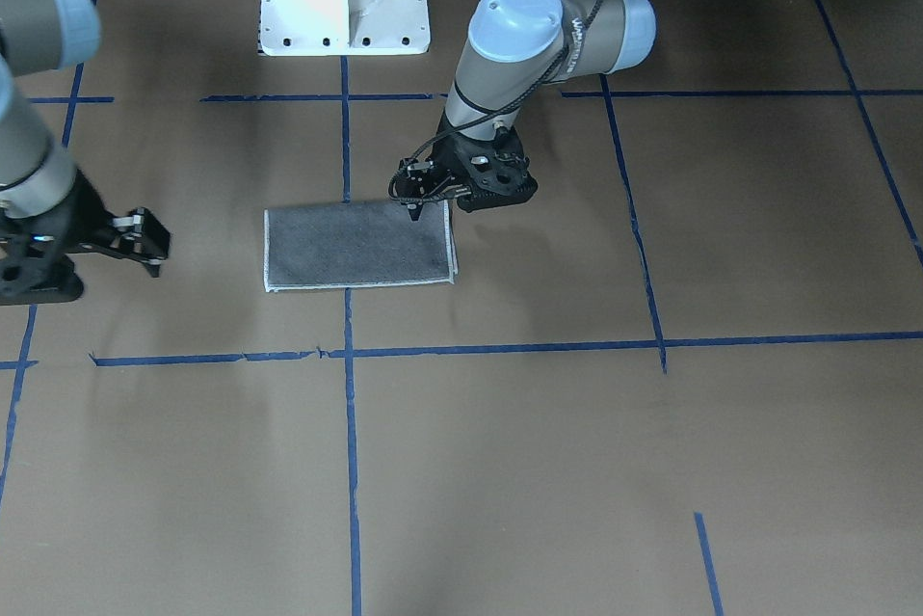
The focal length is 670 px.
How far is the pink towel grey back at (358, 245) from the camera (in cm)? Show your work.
Actual size ≈ 25.0 cm
Opposite edges: (264, 249), (452, 241)
Apparent size = √((452 − 264)² + (249 − 241)²) = 188 px
Distance = focal length × actual size ÷ apparent size = 670 × 25.0 ÷ 188 = 89.1 cm
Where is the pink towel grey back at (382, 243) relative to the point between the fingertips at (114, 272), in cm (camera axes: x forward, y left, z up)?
18.6, -28.1, 3.9
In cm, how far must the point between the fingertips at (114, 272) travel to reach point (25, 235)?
17.7
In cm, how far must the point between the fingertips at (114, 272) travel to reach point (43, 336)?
19.8
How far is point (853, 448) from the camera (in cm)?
81.2
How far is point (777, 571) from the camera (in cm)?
75.4
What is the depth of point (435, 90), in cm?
100.8
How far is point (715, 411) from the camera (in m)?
0.821
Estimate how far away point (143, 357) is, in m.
0.819
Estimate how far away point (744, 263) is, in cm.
91.4
